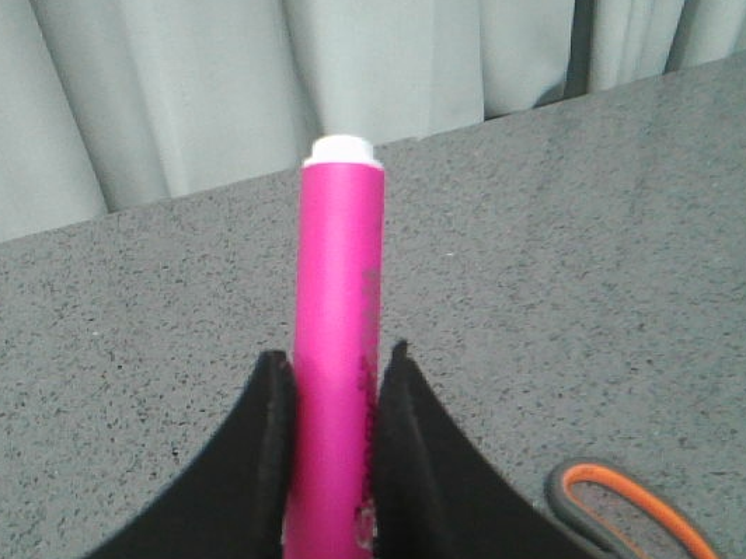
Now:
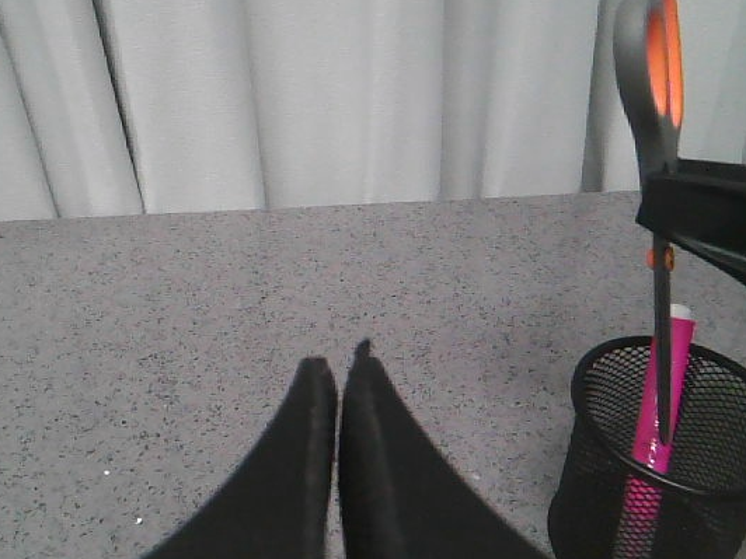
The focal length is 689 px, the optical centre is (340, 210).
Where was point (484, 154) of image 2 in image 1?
[151, 139]
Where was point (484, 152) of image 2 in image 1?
[150, 136]
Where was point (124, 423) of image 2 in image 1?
out of view
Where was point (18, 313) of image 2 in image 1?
out of view
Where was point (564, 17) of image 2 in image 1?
out of view
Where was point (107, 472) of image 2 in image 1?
out of view
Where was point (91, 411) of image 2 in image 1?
out of view
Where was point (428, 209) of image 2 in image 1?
[81, 235]
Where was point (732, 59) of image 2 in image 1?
out of view
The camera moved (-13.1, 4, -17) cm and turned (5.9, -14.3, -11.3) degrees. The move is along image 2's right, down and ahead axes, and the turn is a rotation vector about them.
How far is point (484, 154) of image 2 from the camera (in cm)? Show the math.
In image 1: (151, 139)
Lens distortion: small
Without the rotation = (151, 139) rotated by (-5.9, 14.3, 11.3) degrees = (337, 194)
Parallax in x = 337 − 484 = -147 px
Pixels from centre = 337 − 340 = -3 px
Depth = (focal length × move right − pixels from centre × move ahead) ÷ parallax = (689 × (-13.1) − (-3) × (-17)) ÷ (-147) = (-9025.9 − 51) ÷ (-147) = -9076.9 ÷ (-147) = 61.7 cm
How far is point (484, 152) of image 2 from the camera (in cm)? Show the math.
In image 1: (150, 136)
Lens distortion: small
Without the rotation = (150, 136) rotated by (-5.9, 14.3, 11.3) degrees = (337, 191)
Parallax in x = 337 − 484 = -147 px
Pixels from centre = 337 − 340 = -3 px
Depth = (focal length × move right − pixels from centre × move ahead) ÷ parallax = (689 × (-13.1) − (-3) × (-17)) ÷ (-147) = (-9025.9 − 51) ÷ (-147) = -9076.9 ÷ (-147) = 61.7 cm
